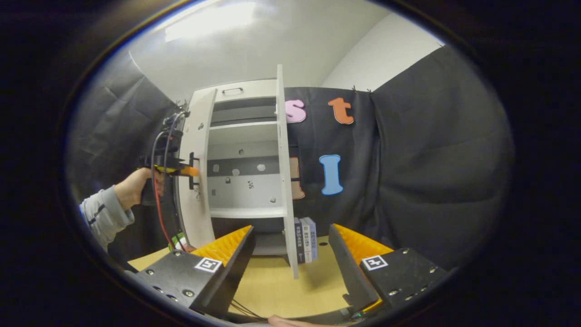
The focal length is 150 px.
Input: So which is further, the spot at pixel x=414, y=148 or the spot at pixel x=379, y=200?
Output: the spot at pixel x=379, y=200
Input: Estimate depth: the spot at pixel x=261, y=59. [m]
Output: 1.574m
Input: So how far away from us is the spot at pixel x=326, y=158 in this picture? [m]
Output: 1.043m
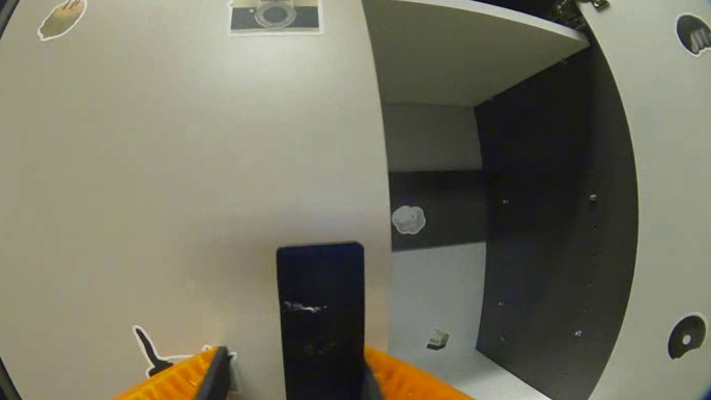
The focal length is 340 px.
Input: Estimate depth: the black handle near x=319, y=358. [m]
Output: 0.106m
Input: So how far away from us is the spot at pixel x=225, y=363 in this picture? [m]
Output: 0.123m
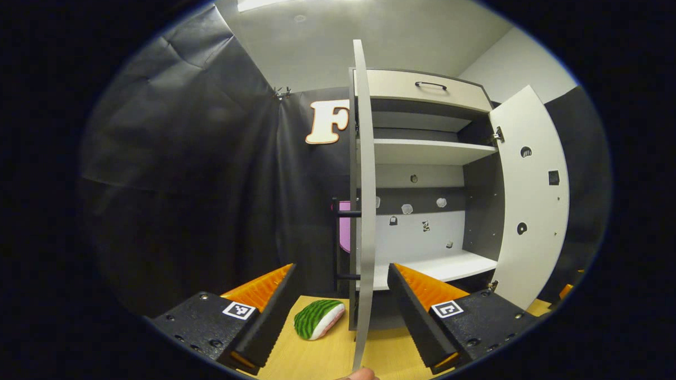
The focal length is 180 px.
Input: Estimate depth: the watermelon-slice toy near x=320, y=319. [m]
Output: 0.497m
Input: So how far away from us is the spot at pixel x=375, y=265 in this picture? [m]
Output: 0.602m
